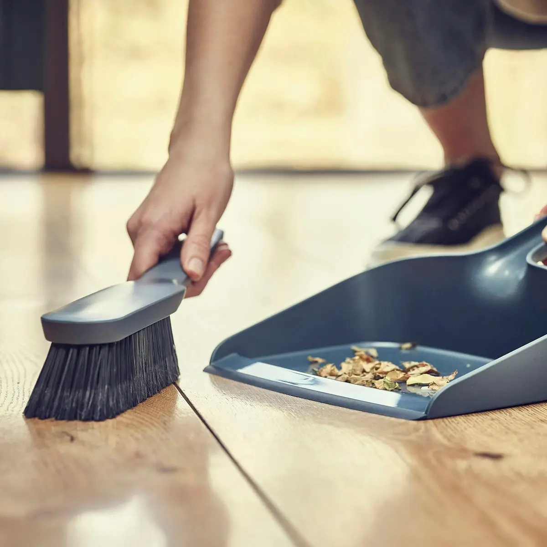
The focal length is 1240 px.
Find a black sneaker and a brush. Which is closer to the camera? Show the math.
Black sneaker: at (450, 216), depth ≈ 169.3 cm
Brush: at (112, 345), depth ≈ 95.8 cm
Compare the depths: 95.8 < 169.3
Closer to the camera: brush
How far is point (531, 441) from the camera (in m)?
0.918
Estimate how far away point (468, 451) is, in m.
0.895
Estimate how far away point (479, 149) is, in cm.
184.4
